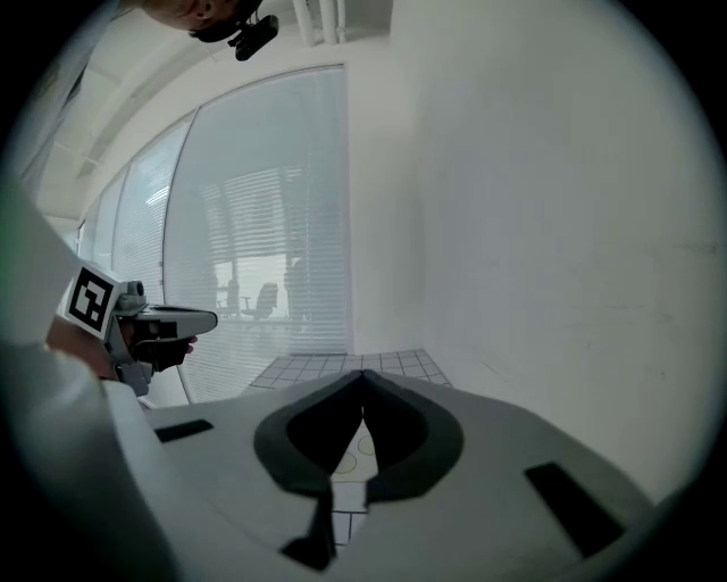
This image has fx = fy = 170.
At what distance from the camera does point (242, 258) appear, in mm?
641 millimeters
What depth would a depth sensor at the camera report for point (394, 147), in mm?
598 millimeters
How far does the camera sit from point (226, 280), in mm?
647 millimeters
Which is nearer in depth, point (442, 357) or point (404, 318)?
point (442, 357)
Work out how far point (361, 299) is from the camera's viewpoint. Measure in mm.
636 millimeters
